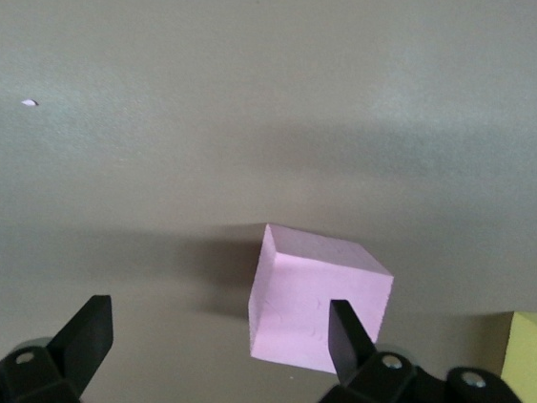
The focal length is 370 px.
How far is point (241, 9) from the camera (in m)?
0.23
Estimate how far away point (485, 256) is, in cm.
25.3
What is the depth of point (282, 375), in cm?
26.1
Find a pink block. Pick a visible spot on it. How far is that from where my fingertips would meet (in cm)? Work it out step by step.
Where the fingertips would meet: at (221, 317), depth ~ 16.4 cm
Pink block: at (308, 269), depth ~ 18.9 cm
Ahead = object depth - fingertip depth = 18.9 - 16.4 = 2.5 cm
Right of the fingertips ~ 4.3 cm
Down from the fingertips ~ -1.5 cm
Total distance = sqrt(ahead**2 + right**2 + down**2) = sqrt(2.5**2 + 4.3**2 + (-1.5)**2) = 5.2 cm
